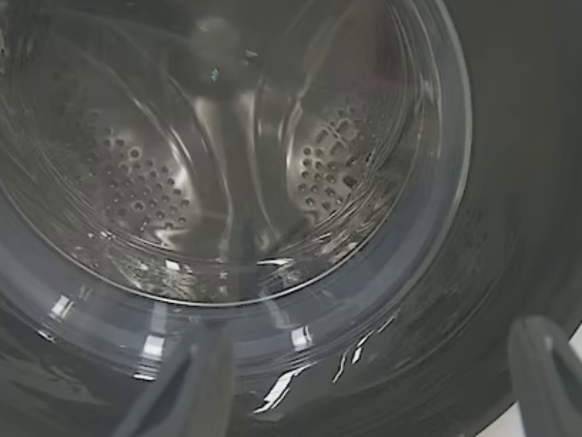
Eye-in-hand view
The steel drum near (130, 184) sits 18 in from the camera.
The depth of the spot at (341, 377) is 17 in.
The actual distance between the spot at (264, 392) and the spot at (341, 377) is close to 2 in.
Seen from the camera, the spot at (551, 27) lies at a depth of 14 in.
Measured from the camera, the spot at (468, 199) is 16 in away.
